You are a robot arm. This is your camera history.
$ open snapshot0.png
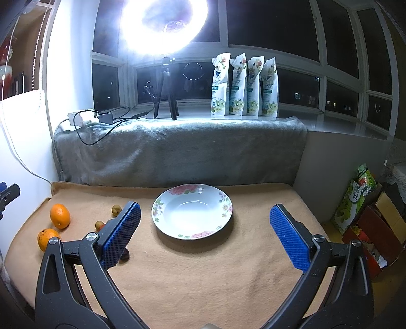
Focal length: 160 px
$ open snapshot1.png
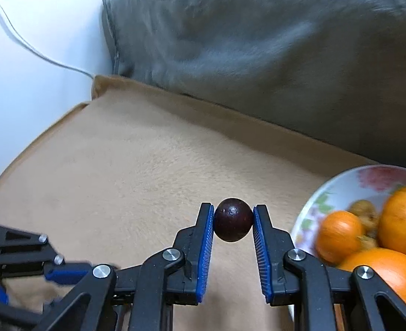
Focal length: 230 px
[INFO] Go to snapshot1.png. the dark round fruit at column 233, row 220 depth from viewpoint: 11.2 cm
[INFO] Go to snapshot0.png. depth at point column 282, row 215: 9.0 cm
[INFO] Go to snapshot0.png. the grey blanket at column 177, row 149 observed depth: 37.8 cm
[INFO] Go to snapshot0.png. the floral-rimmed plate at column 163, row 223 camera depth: 30.9 cm
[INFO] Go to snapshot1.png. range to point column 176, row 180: 24.3 cm
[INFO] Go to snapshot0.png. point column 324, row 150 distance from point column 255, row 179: 25.2 cm
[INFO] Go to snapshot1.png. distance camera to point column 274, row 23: 16.0 cm
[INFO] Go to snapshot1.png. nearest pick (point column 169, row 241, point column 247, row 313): point column 247, row 313
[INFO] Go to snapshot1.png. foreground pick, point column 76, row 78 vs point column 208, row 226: point column 208, row 226
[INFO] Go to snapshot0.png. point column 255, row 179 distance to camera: 42.4 cm
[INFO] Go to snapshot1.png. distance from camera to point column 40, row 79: 32.9 cm
